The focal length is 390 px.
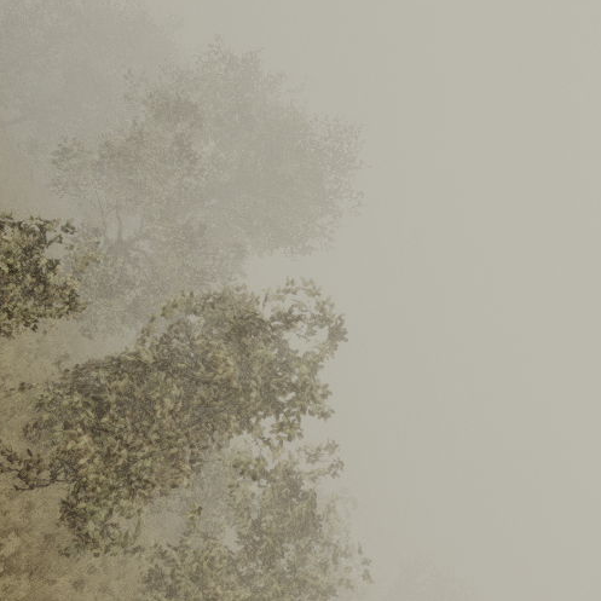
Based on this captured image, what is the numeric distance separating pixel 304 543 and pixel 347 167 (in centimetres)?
1595

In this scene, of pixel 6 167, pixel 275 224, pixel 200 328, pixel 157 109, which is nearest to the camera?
pixel 200 328

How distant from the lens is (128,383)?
24.4 ft

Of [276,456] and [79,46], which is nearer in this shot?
[276,456]

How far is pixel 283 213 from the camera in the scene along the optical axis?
20.7 metres

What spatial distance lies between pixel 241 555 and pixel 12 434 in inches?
238

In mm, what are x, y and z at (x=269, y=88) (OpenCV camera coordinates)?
(-1801, -11562, 20531)

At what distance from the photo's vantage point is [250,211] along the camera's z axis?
20.5m

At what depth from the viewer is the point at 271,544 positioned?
825cm

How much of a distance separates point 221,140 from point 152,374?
15105 millimetres

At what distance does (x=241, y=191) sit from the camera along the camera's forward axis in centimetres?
2129

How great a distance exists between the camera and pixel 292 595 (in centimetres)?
974

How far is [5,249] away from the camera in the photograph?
609 centimetres

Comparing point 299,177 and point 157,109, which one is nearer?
point 157,109

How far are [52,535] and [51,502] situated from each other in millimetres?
742

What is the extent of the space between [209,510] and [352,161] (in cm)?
1777

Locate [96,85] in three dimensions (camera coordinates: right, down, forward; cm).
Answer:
(-1519, -1593, 2711)

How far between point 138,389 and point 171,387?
34.5 inches

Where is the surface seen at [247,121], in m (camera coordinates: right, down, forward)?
(-2.74, -8.96, 18.82)

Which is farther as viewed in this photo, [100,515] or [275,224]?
[275,224]

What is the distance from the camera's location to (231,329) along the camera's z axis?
273 inches

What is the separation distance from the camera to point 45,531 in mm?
7913

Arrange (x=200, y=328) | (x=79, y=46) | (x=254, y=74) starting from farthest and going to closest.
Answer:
1. (x=79, y=46)
2. (x=254, y=74)
3. (x=200, y=328)
